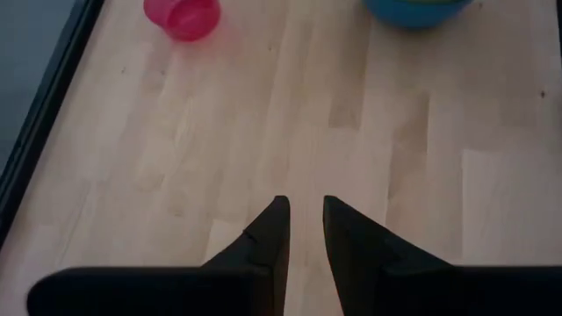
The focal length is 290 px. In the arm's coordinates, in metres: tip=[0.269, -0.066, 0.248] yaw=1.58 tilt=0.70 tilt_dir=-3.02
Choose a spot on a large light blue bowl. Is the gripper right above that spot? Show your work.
Large light blue bowl: at (410, 14)
Going straight down, the gripper lands at: (312, 247)
Offset right in the picture ≈ 0.136 m
Offset up in the picture ≈ 0.279 m
Picture right, in the arm's axes = (cos(yaw), sin(yaw)) = (cos(1.58), sin(1.58)) = (-0.009, 1.000)
Picture up, in the arm's axes = (-sin(yaw), cos(yaw)) = (-1.000, -0.009)
Move = offset right × picture right + offset up × picture up = 0.136 × (-0.009, 1.000) + 0.279 × (-1.000, -0.009) = (-0.280, 0.133) m
Goal = tip + move = (0.269, -0.066) + (-0.280, 0.133) = (-0.011, 0.067) m
Length of the move = √((-0.280)² + 0.133²) = 0.310 m
Lined up (within 0.02 m)? 0.310 ≥ 0.02, so no
